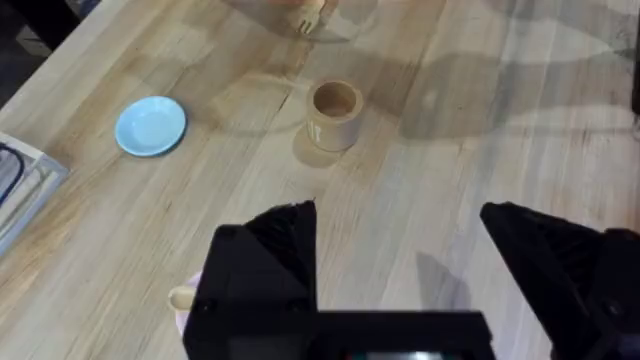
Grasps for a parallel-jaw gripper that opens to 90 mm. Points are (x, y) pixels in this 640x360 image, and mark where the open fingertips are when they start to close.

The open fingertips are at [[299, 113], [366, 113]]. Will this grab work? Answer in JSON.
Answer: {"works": true}

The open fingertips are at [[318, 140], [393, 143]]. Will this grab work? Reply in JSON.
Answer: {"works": false, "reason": "finger_hits_object"}

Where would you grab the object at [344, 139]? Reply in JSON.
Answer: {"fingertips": [[297, 115], [369, 117]]}

